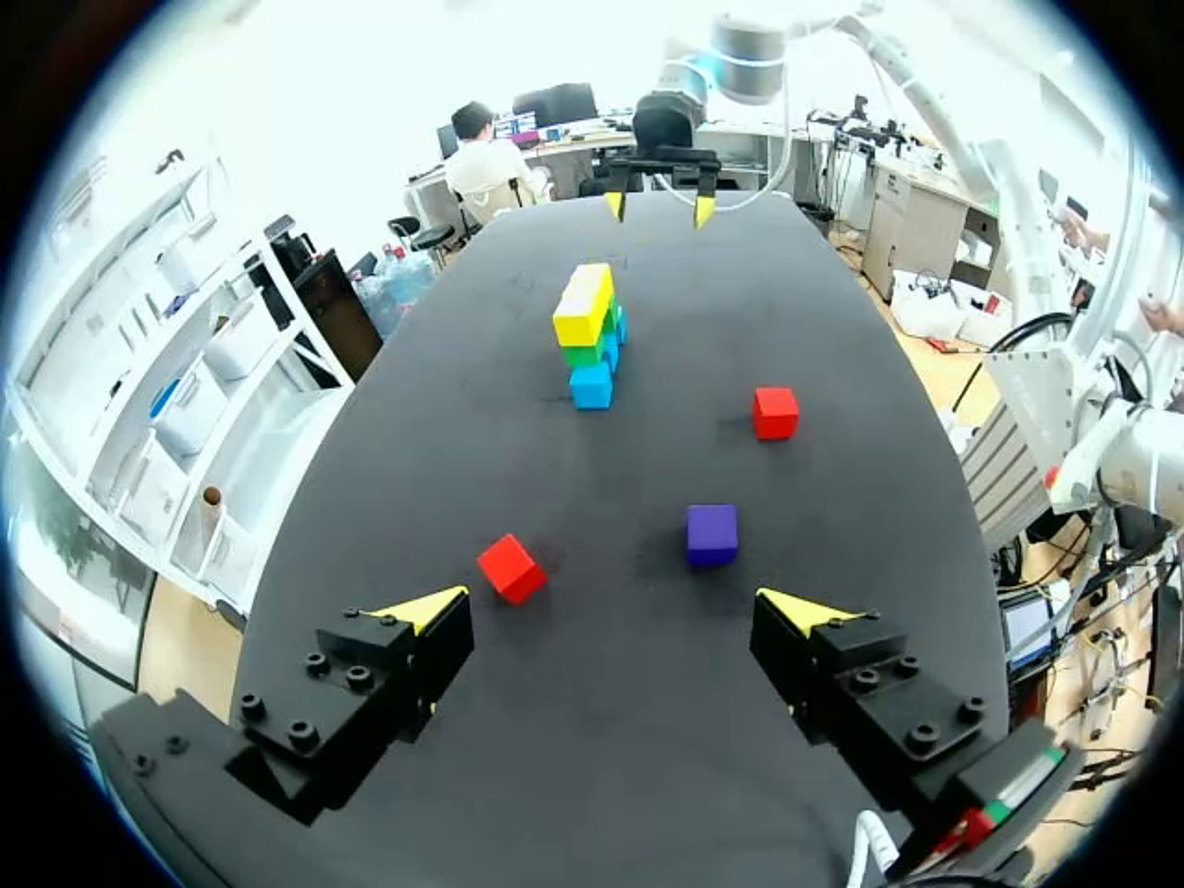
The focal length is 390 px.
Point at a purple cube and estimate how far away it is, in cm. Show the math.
Location: (713, 537)
Endpoints: (712, 505), (712, 565)
Size in the image = 565 − 505 = 60 px
Physical size ≈ 3.8 cm
Depth = focal length × physical size ÷ size in the image = 390 × 3.8 ÷ 60 = 24.7 cm
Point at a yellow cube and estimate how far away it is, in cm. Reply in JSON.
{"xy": [581, 309], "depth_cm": 29.1}
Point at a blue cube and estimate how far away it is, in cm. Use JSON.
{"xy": [589, 380], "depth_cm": 32.6}
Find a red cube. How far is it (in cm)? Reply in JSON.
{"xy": [507, 563], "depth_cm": 23.7}
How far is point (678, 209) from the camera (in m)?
0.648
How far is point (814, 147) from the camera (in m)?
1.815
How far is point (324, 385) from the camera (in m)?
1.647
